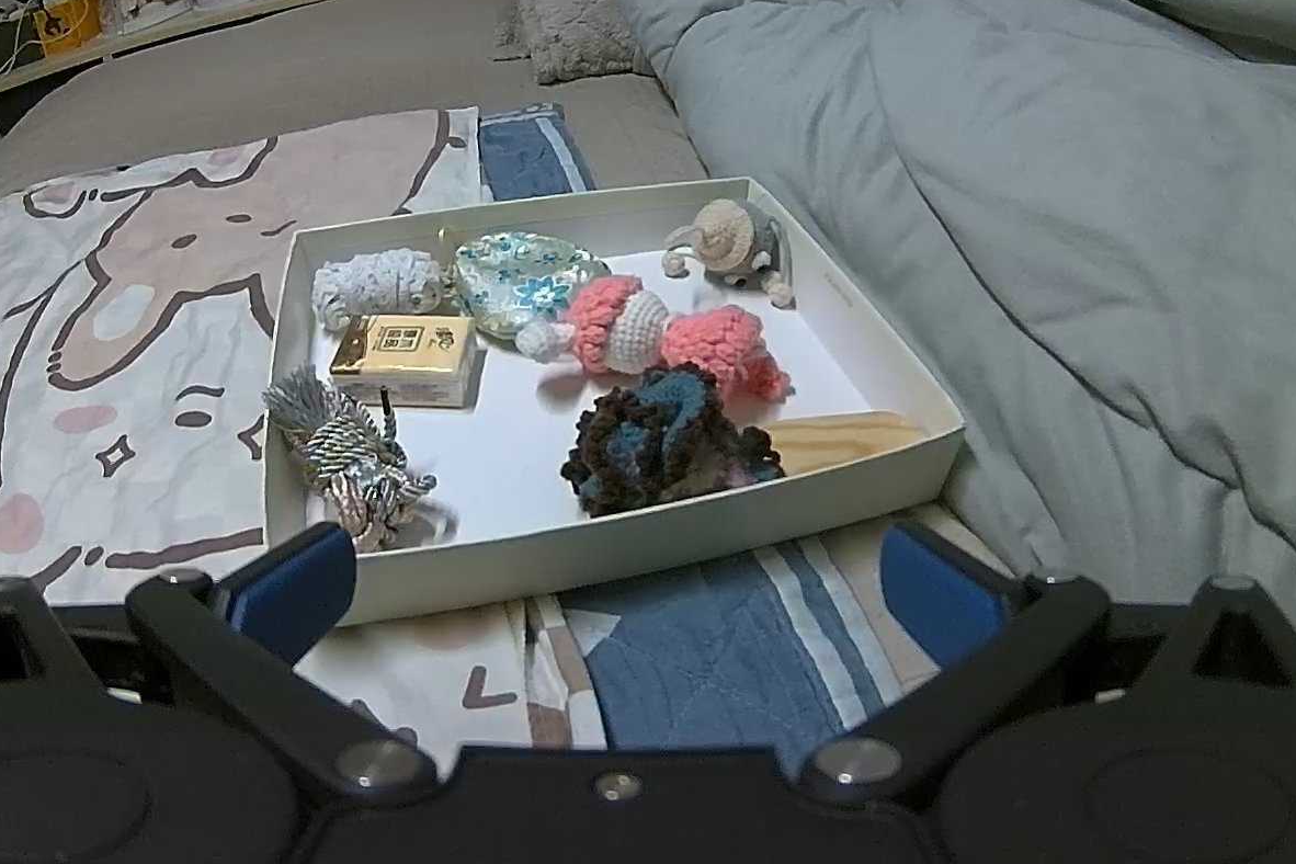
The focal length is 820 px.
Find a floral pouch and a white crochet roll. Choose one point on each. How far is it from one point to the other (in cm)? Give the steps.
Floral pouch: pixel (526, 280), depth ≈ 47.6 cm
White crochet roll: pixel (373, 282), depth ≈ 46.3 cm
Difference across the image ≈ 9.0 cm
Depth difference = 47.6 − 46.3 = 1.3 cm
Straight-line distance = √(difference across the image² + depth difference²) = √(9.0² + 1.3²) = 9.1 cm
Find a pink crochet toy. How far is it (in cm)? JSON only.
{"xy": [663, 334], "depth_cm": 42.7}
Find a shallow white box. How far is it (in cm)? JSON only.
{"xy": [894, 482], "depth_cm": 35.9}
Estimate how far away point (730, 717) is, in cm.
28.3
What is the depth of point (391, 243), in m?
0.510
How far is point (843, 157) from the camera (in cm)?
50.6
